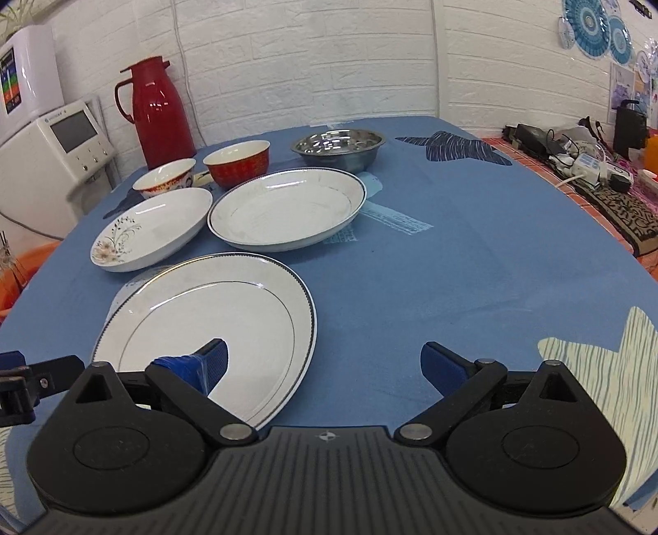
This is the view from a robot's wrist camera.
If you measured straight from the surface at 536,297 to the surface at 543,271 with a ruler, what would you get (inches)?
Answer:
1.6
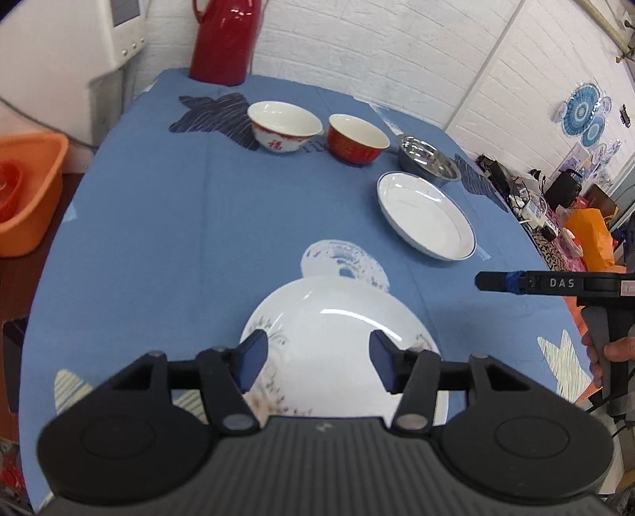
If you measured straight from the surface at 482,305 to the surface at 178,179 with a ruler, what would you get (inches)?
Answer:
17.4
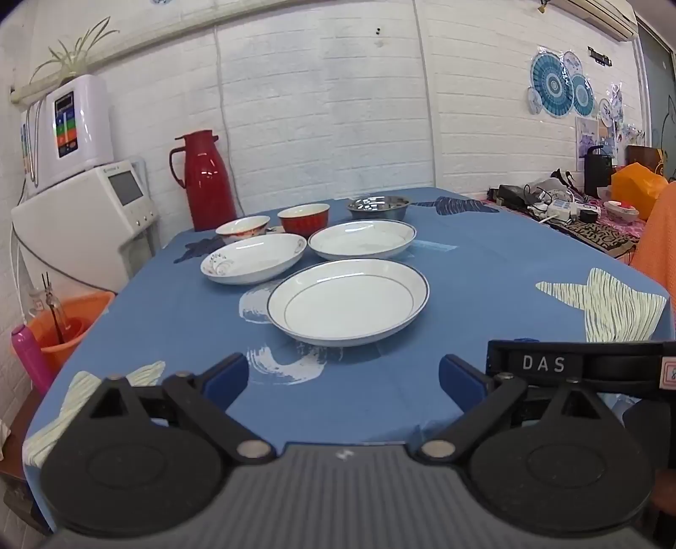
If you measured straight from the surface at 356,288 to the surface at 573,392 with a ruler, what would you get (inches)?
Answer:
12.9
